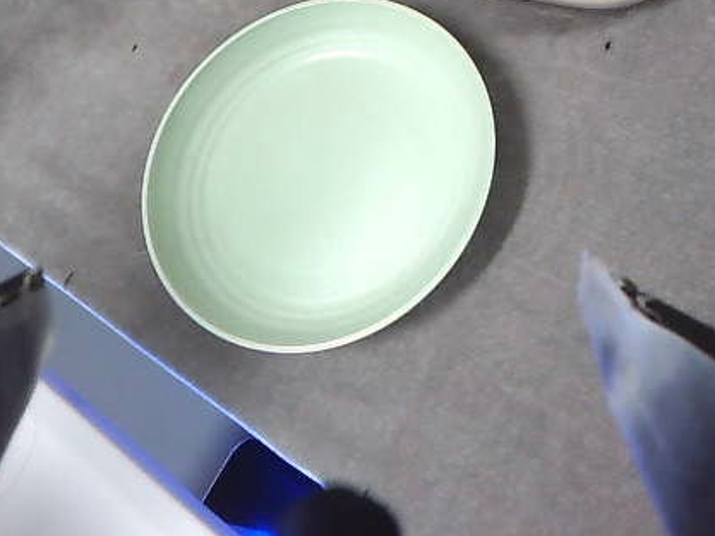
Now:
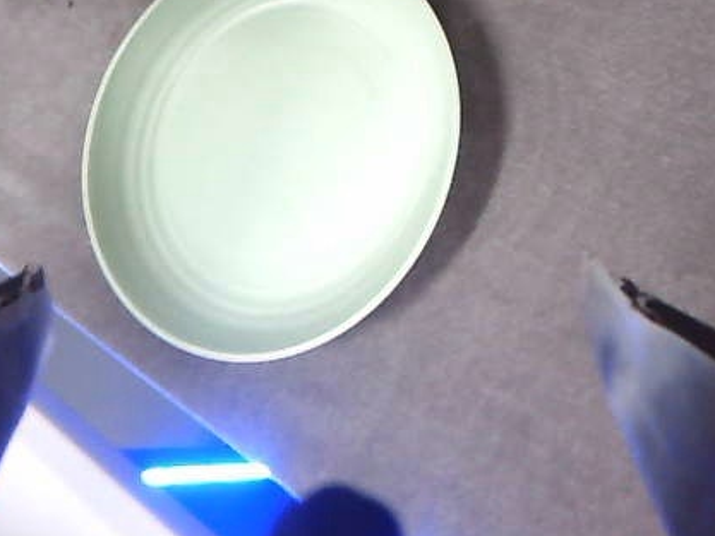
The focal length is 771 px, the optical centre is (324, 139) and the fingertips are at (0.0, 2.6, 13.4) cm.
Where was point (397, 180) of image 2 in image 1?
[433, 206]
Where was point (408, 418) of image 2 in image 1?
[435, 413]
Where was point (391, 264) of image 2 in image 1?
[425, 276]
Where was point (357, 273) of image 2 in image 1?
[393, 283]
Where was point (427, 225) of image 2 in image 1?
[459, 243]
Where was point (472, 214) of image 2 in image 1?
[498, 237]
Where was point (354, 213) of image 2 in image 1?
[391, 232]
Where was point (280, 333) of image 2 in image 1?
[318, 331]
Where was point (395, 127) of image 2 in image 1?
[432, 162]
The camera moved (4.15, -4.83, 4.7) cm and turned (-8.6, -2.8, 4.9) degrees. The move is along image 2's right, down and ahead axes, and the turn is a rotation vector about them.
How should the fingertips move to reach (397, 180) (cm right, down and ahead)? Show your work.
Match in image 1: (433, 206)
Lens distortion: small
Corrected for the turn = (433, 206) rotated by (8.6, 2.8, -4.9) degrees = (472, 79)
Parallax in y = 79 - 180 = -101 px
Pixels from centre = 79 - 139 = -60 px
Depth = (focal length * move down - pixels from centre * move ahead) / parallax = (771 * (-4.83) - (-60) * 4.7) / (-101) = (-3723.93 - (-282)) / (-101) = -3441.93 / (-101) = 34.1 cm
Right of the camera = (x - centre x) * depth / focal length = (397 - 324) * 34.1 / 771 = 3.2 cm
Down from the camera = (y - centre y) * depth / focal length = (180 - 139) * 34.1 / 771 = 1.8 cm
Offset = (right, down, depth) - fingertips = (3.2, 1.8, 34.1) - (0.0, 2.6, 13.4) = (3.2, -0.8, 20.7) cm
If I closed now, would that point be between the fingertips? no
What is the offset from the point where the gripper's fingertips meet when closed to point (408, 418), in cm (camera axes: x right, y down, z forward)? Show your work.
Match in image 1: (435, 413)
Lens distortion: small
Corrected for the turn = (435, 413) rotated by (8.6, 2.8, -4.9) degrees = (486, 279)
Parallax in y = 279 - 418 = -139 px
Pixels from centre = 279 - 139 = 140 px
Depth = (focal length * move down - pixels from centre * move ahead) / parallax = (771 * (-4.83) - 140 * 4.7) / (-139) = (-3723.93 - 658) / (-139) = -4381.93 / (-139) = 31.5 cm
Right of the camera = (x - centre x) * depth / focal length = (408 - 324) * 31.5 / 771 = 3.4 cm
Down from the camera = (y - centre y) * depth / focal length = (418 - 139) * 31.5 / 771 = 11.4 cm
Offset = (right, down, depth) - fingertips = (3.4, 11.4, 31.5) - (0.0, 2.6, 13.4) = (3.4, 8.8, 18.1) cm
If I closed now, would that point be between the fingertips? no
